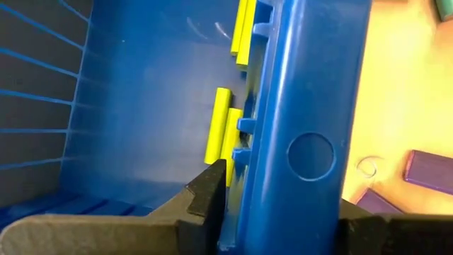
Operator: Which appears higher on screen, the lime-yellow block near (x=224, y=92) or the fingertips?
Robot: the lime-yellow block near (x=224, y=92)
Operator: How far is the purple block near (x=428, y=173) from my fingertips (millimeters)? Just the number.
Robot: 145
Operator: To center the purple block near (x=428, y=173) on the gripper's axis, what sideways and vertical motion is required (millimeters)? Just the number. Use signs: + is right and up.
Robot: [134, -30]
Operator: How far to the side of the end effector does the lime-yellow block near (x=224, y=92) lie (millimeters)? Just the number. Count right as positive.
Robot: -14
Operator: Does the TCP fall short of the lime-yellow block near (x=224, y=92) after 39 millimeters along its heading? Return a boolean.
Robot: true
